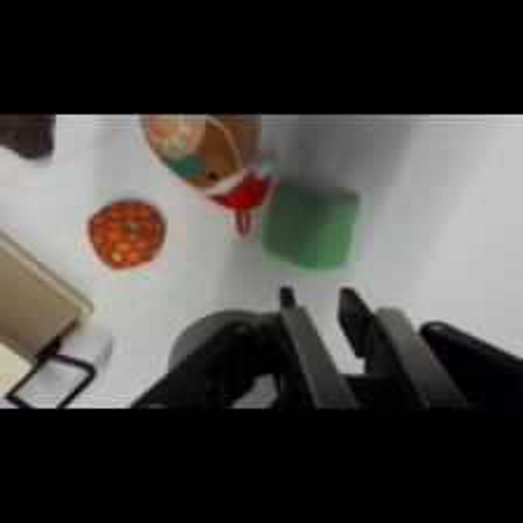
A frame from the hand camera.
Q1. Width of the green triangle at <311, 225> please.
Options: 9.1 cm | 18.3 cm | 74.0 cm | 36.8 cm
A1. 9.1 cm

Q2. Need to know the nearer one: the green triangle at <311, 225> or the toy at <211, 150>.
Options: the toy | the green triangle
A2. the toy

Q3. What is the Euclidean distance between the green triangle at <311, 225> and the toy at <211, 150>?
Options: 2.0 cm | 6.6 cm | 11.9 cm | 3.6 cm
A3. 11.9 cm

